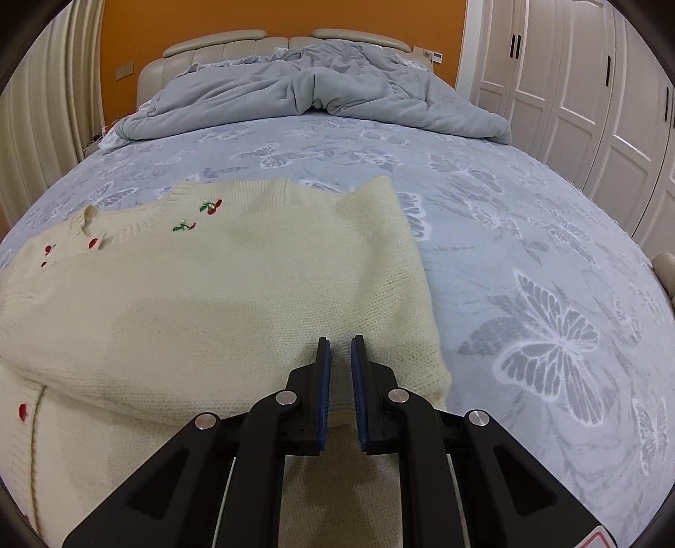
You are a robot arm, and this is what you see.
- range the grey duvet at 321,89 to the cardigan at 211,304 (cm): 72
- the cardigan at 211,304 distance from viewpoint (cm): 13
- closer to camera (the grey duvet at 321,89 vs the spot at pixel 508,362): spot at pixel 508,362
